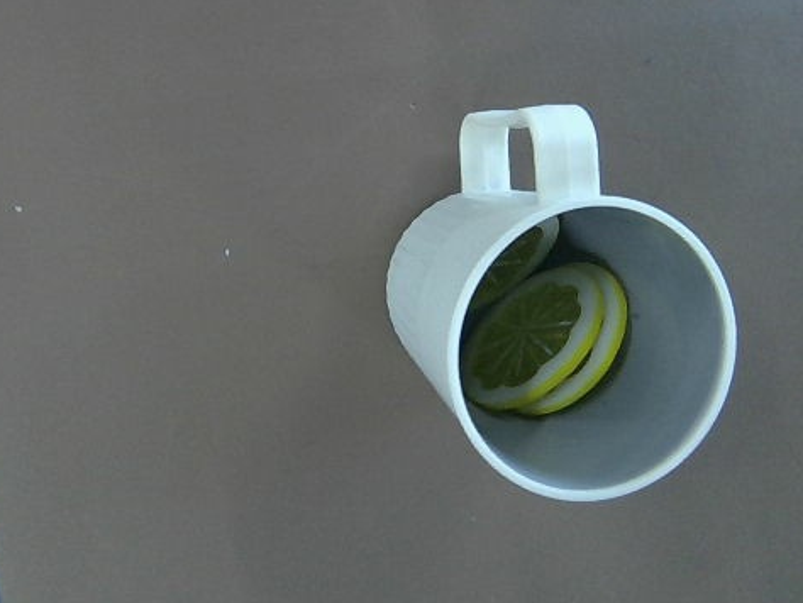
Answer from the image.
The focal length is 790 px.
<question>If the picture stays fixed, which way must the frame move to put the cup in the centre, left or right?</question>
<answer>right</answer>
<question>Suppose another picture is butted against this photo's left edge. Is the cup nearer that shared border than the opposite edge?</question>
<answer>no</answer>
